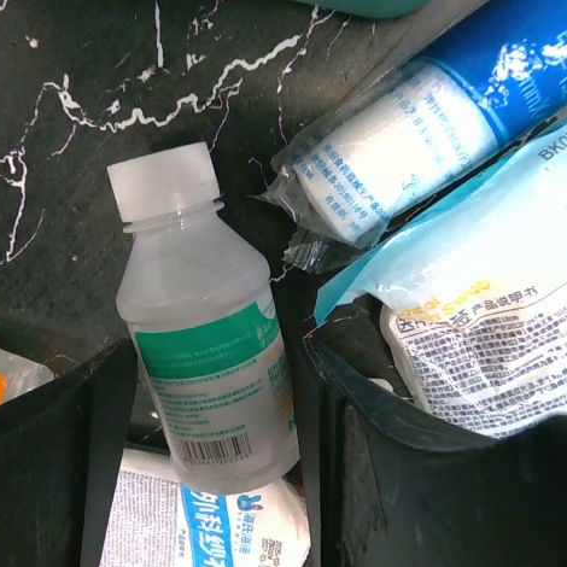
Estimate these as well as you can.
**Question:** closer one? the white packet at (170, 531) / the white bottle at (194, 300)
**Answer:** The white bottle is closer.

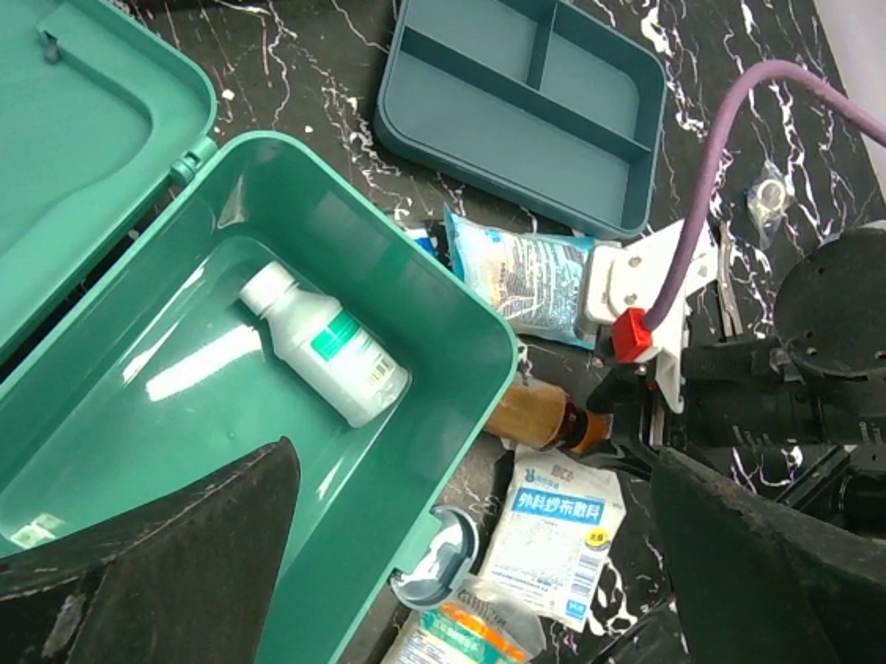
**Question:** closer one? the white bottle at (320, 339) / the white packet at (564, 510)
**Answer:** The white bottle is closer.

